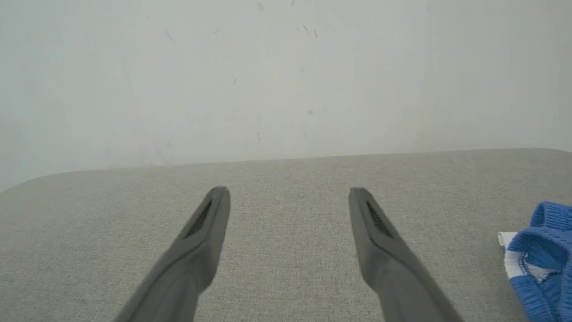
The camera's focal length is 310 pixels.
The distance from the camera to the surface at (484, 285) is 25.1 centimeters.
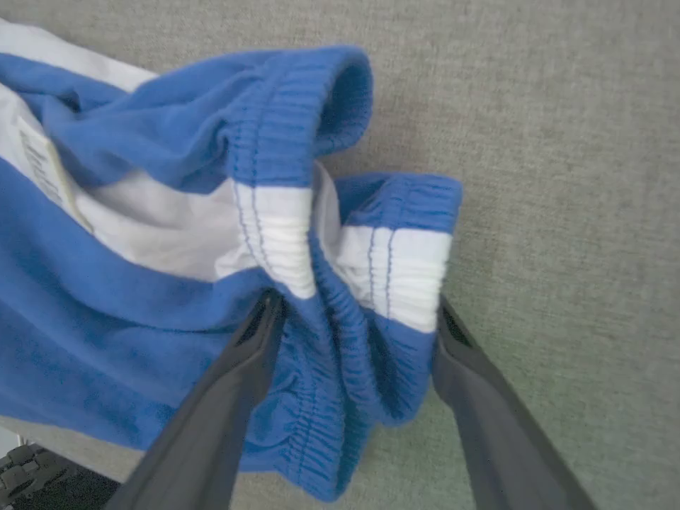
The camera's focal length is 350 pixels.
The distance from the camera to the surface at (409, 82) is 11.5 centimeters.
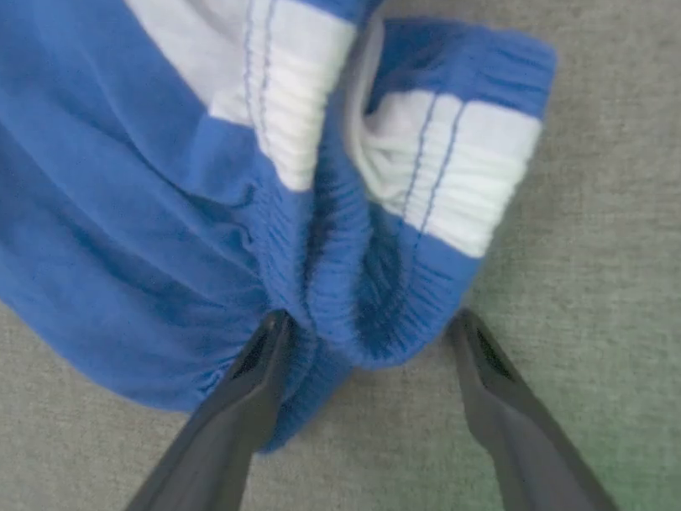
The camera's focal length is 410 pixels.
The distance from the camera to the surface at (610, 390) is 7.9 centimeters.
